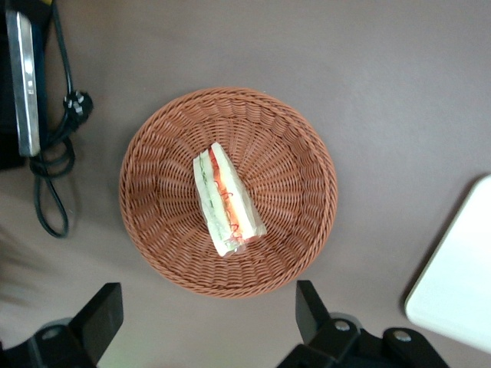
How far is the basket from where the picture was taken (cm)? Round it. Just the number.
42
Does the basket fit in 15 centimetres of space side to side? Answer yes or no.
No
